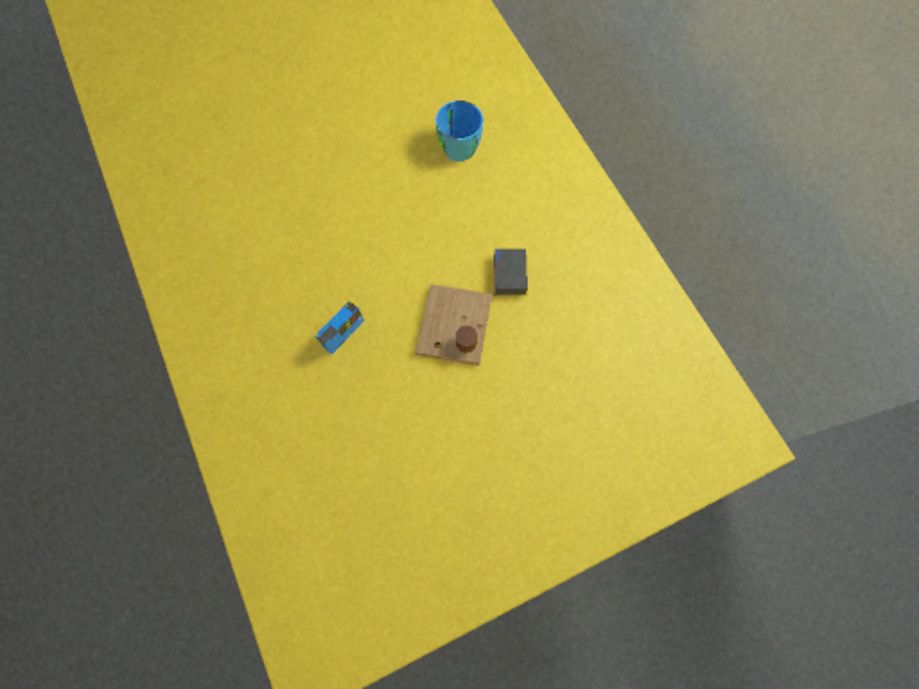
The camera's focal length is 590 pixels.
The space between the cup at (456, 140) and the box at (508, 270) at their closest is 0.155 meters.
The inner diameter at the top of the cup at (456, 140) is 0.062 meters.
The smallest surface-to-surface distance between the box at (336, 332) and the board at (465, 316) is 0.078 meters.
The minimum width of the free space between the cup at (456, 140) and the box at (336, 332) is 0.266 meters.
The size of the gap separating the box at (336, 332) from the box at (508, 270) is 0.178 meters.
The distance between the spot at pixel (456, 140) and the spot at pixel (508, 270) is 0.195 meters.
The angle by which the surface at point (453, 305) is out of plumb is 90°.
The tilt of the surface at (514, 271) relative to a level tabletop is 0°.
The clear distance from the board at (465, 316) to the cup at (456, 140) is 0.199 meters.
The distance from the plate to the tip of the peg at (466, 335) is 0.028 meters.
